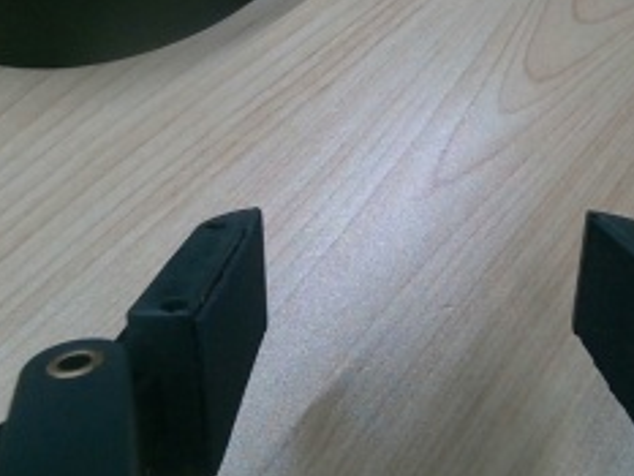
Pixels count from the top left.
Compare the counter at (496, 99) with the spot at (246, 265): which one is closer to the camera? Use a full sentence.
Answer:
Between the counter at (496, 99) and the spot at (246, 265), the one more in the foreground is the spot at (246, 265).
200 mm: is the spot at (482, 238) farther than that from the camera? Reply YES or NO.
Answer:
NO.
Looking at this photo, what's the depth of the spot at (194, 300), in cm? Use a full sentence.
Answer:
The distance from the camera to the spot at (194, 300) is 7.3 cm.
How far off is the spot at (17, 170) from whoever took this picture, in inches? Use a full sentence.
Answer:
The spot at (17, 170) lies at roughly 6.7 in from the camera.
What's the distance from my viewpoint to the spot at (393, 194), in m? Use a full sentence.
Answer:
The camera sees the spot at (393, 194) at a depth of 0.147 m.
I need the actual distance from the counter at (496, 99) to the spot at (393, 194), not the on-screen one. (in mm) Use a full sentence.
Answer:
The counter at (496, 99) and the spot at (393, 194) sit about 43 mm from each other.
